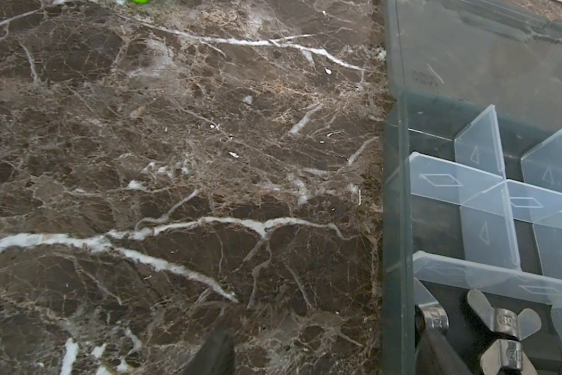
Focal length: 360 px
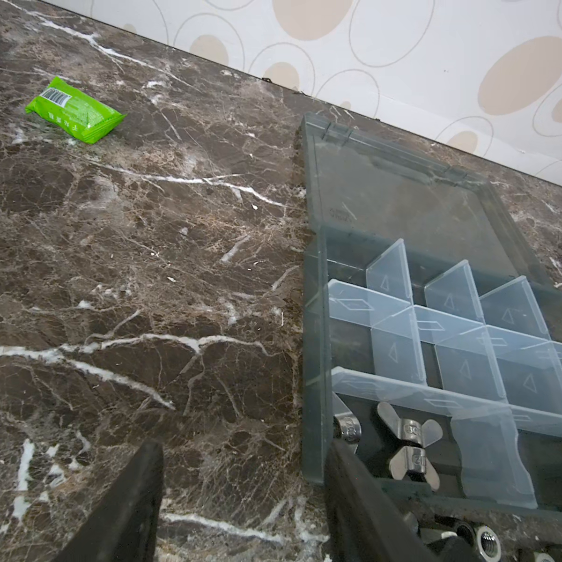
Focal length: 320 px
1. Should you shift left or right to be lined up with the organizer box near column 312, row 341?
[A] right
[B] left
A
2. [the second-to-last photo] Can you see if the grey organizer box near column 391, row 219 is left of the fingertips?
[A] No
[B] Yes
A
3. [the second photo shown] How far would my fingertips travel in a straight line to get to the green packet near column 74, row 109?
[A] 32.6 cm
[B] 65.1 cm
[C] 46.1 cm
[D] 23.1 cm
A
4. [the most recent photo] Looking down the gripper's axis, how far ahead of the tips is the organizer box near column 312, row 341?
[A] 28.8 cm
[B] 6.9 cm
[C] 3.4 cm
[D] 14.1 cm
D
